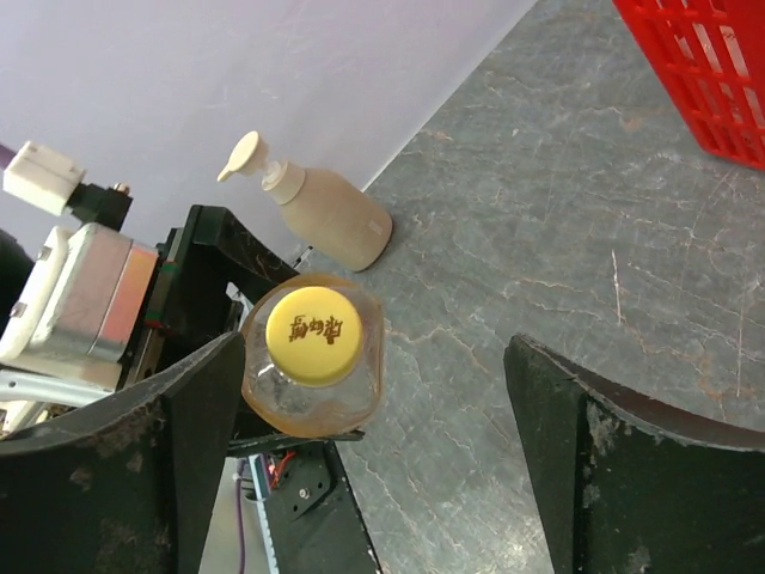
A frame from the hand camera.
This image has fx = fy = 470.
Question: Hey, the place where the yellow cap at (314, 335) is: how would the white cap at (282, 178) have to move to get there, in the camera's left/right, up/down and forward/back? [centimeters] Round it.
Answer: Right by 8cm, down by 13cm and back by 35cm.

Question: Taking the beige pump bottle as the reference, is the yellow cap at (314, 335) farther or closer from the camera's point of view?
Answer: Closer.

Question: Which direction on screen, down or up, brings the beige pump bottle to the yellow cap at (314, 335)?
Answer: Down.

Question: I'm curious, is the yellow cap at (314, 335) wider than 1.4cm?
Answer: Yes.

